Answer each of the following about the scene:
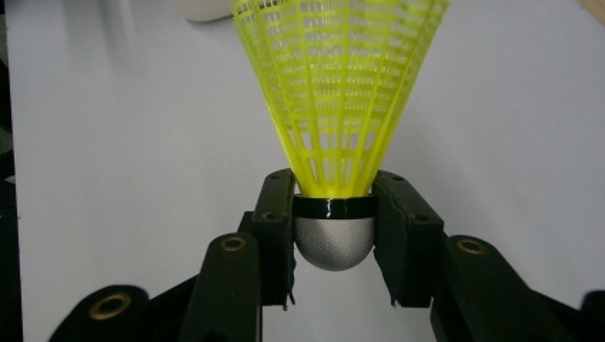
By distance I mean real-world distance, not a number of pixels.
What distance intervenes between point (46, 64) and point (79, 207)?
0.15m

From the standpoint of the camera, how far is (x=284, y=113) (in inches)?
2.92

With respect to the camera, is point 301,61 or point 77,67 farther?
point 77,67

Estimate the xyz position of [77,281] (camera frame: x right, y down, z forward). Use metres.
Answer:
(-0.153, 0.076, 0.210)

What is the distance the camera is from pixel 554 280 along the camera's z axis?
0.643ft

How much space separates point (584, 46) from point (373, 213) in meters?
0.31

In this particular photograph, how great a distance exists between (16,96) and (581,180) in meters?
0.46

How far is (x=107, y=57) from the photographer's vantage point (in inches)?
11.15

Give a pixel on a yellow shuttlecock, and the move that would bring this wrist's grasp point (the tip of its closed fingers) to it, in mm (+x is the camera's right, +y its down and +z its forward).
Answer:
(341, 91), offset (0, -24, -44)

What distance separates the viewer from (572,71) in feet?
0.84

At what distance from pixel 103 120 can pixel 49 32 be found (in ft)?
0.42

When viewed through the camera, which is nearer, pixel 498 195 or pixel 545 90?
pixel 498 195

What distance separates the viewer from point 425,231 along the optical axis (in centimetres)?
6.9

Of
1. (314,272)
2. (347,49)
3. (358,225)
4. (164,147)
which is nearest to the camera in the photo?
(347,49)

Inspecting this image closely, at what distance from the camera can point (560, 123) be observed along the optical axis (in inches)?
9.41

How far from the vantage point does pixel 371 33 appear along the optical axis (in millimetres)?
65

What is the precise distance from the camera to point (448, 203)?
21.8 centimetres

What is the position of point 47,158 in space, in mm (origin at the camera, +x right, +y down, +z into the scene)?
(-204, -10, 247)
